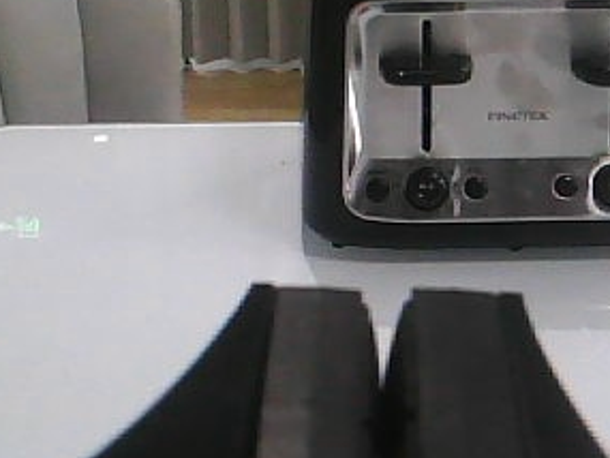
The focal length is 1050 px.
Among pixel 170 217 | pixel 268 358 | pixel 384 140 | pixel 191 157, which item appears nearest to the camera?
pixel 268 358

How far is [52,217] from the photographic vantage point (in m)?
0.744

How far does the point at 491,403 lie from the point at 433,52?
1.700ft

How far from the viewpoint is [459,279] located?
628 mm

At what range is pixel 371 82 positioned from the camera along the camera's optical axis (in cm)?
60.1

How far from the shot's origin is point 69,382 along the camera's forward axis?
0.538 metres

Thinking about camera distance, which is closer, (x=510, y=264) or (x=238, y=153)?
(x=510, y=264)

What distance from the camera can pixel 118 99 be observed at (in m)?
1.458

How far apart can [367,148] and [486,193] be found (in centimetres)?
7.9

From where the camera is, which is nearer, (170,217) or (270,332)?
(270,332)

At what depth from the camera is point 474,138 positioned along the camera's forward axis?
62.0 centimetres

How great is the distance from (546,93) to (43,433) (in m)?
0.331

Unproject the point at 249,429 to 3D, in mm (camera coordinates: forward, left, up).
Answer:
(91, 5, -17)

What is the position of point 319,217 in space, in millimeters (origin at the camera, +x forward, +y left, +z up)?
(651, -9, 7)

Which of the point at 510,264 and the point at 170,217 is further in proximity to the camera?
the point at 170,217

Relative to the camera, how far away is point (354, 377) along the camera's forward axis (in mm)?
101

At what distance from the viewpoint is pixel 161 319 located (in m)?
0.595

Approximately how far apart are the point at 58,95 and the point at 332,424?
1.380 meters

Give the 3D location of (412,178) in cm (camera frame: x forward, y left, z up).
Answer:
(63.3, -6.5, 3.0)

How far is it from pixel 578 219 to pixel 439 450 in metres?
0.569

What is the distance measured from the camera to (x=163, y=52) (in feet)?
4.734

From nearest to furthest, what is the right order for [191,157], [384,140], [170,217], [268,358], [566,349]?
1. [268,358]
2. [566,349]
3. [384,140]
4. [170,217]
5. [191,157]

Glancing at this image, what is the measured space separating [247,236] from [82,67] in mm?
814
